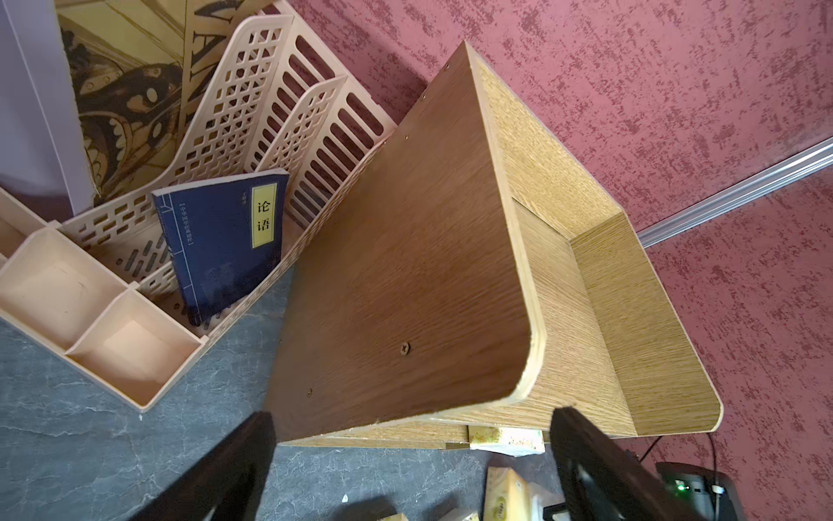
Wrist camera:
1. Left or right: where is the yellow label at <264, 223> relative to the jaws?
left
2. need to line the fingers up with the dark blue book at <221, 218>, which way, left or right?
left
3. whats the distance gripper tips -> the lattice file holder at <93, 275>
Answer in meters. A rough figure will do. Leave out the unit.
0.38
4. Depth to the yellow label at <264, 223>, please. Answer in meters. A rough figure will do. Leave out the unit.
0.38
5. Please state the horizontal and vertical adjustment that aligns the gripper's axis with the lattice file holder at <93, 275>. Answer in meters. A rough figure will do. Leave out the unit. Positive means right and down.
[-0.32, 0.06]
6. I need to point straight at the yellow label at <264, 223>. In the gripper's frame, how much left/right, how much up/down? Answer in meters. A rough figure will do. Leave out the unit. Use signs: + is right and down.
[-0.19, 0.05]
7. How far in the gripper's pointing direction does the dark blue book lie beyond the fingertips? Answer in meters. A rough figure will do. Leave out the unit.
0.25
